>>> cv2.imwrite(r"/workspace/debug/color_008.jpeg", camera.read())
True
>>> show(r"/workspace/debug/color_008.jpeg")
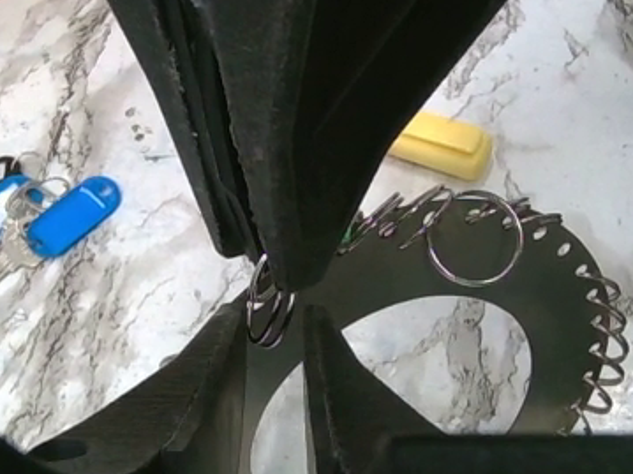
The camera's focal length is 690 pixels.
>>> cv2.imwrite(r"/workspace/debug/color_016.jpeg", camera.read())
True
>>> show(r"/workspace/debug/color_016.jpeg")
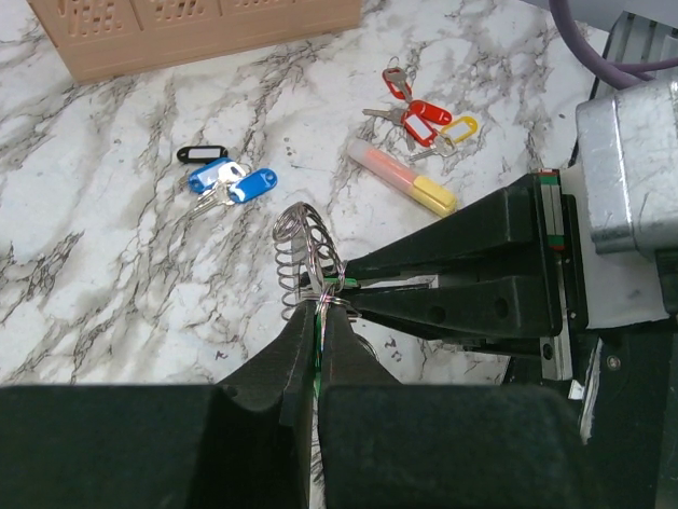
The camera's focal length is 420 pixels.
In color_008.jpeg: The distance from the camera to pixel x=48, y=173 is thirty-four centimetres.
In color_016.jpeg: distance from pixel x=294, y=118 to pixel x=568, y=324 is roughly thirty-six centimetres
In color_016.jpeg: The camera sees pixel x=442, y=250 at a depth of eighteen centimetres.
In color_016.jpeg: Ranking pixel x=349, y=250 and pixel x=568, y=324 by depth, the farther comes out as pixel x=349, y=250.
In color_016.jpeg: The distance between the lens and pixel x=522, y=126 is forty-seven centimetres.
